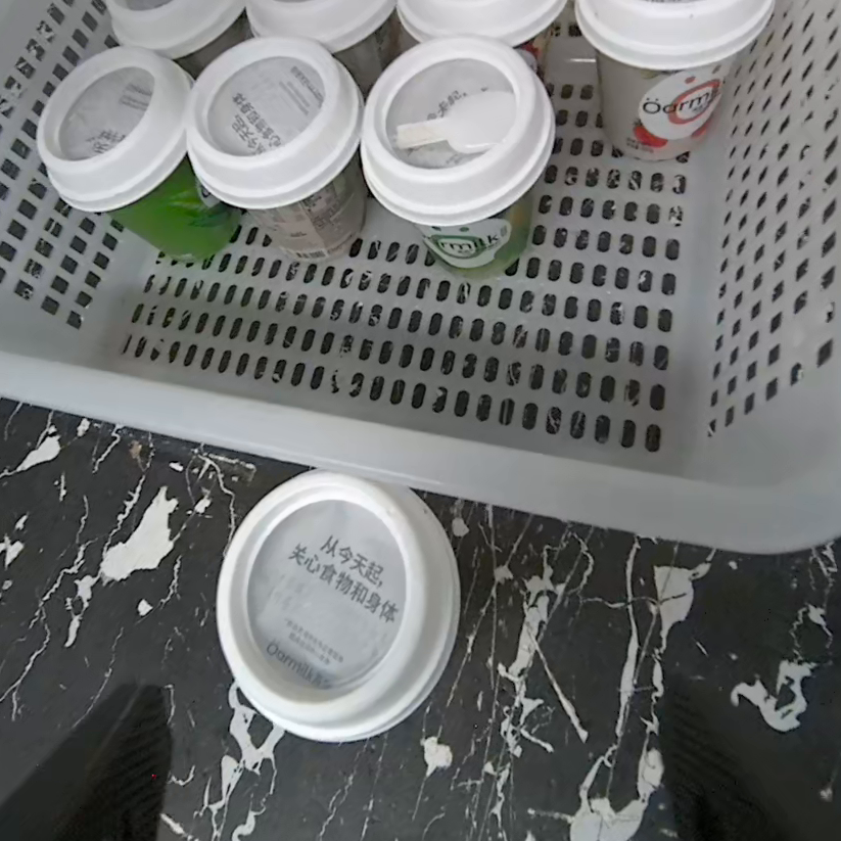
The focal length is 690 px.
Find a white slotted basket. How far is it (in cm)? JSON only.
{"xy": [665, 384], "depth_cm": 27.1}
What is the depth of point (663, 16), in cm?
24.3
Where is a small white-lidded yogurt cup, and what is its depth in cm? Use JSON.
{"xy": [338, 572], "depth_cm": 20.8}
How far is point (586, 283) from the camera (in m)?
0.30
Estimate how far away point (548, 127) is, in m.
0.25
